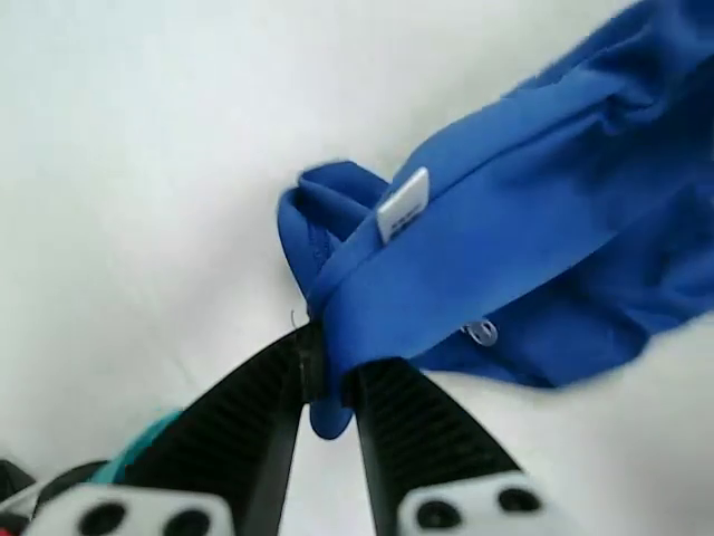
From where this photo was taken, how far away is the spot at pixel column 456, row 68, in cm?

The spot at pixel column 456, row 68 sits about 23.3 cm away.

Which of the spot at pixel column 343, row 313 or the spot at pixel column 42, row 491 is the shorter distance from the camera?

The spot at pixel column 343, row 313 is closest.

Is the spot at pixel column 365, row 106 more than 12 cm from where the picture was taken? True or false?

true

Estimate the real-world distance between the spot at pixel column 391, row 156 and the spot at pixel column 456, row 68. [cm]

4.9 cm

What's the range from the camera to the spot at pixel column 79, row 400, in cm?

27.2 cm from the camera.

